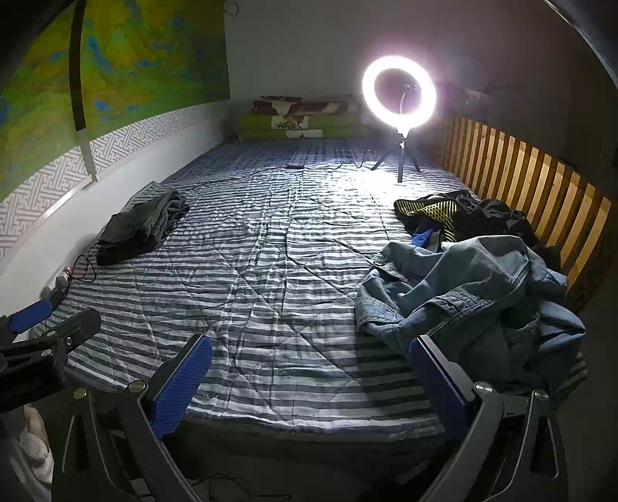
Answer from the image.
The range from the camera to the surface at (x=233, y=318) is 37.7 centimeters.
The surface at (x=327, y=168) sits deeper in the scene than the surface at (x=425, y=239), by 37.9 centimeters.
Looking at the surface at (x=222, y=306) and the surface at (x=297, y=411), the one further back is the surface at (x=222, y=306).
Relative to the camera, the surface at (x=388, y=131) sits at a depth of 131.9 centimeters.
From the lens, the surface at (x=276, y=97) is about 151.5 centimeters away.
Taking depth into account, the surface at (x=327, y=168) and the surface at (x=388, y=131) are 83.3 centimeters apart.
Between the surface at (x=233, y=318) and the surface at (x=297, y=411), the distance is 18.5 centimeters.
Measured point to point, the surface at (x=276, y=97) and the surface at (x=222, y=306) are 179.3 centimeters apart.
